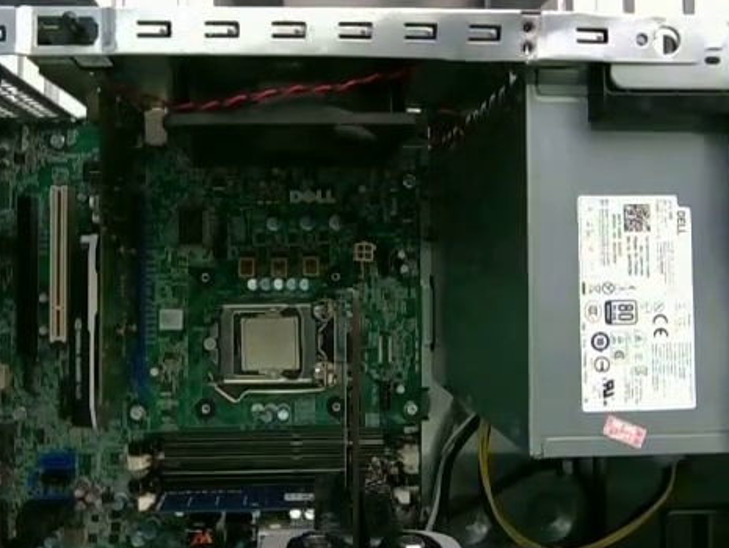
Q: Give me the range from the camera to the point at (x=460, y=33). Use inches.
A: About 8.3 in from the camera.
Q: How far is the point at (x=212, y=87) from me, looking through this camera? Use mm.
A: 213 mm or so.
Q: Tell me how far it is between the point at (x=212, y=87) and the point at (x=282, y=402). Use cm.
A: Roughly 20.0 cm.
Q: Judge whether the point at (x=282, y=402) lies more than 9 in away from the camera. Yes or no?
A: Yes.
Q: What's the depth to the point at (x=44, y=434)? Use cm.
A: It's about 33.7 cm away.
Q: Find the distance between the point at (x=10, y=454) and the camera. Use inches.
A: About 13.0 in from the camera.
